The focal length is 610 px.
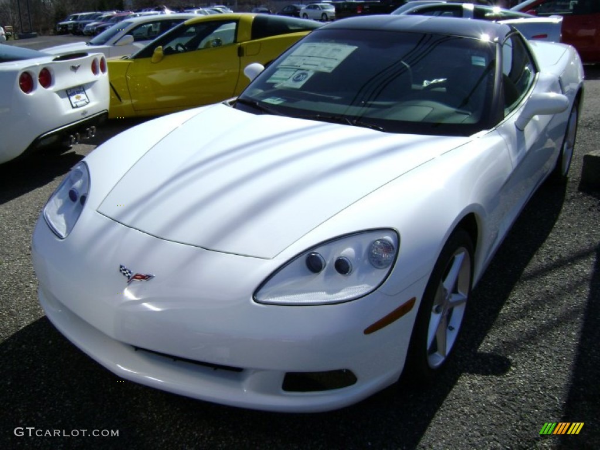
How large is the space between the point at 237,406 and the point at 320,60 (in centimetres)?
219

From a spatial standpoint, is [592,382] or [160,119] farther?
[160,119]

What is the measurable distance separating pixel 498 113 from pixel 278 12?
4615 cm

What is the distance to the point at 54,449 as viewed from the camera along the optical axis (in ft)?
6.95

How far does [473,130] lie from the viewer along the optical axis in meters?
2.83

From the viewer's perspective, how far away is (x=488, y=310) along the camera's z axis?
3.02 metres

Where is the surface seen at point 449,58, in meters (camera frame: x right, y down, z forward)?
(0.80, -0.89, 3.26)

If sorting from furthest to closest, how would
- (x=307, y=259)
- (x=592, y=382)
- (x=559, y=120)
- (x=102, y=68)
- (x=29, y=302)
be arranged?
1. (x=102, y=68)
2. (x=559, y=120)
3. (x=29, y=302)
4. (x=592, y=382)
5. (x=307, y=259)

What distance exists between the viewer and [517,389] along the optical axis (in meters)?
2.44

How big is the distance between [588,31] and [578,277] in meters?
9.32

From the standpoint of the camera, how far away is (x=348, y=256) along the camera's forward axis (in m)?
2.03

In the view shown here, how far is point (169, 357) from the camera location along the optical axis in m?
2.05

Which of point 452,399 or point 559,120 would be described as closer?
point 452,399

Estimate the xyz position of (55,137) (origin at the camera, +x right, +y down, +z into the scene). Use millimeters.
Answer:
(-2040, -726, 5094)

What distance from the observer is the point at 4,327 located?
2832mm

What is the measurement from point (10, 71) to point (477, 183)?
379 centimetres

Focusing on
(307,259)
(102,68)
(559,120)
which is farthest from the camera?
(102,68)

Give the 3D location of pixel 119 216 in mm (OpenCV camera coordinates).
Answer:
(-693, -33, 2350)

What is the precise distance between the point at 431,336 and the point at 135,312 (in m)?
1.12

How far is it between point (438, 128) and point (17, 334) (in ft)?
7.05

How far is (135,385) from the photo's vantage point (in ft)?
7.98

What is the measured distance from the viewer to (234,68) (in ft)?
23.7

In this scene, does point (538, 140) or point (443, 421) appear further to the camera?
point (538, 140)
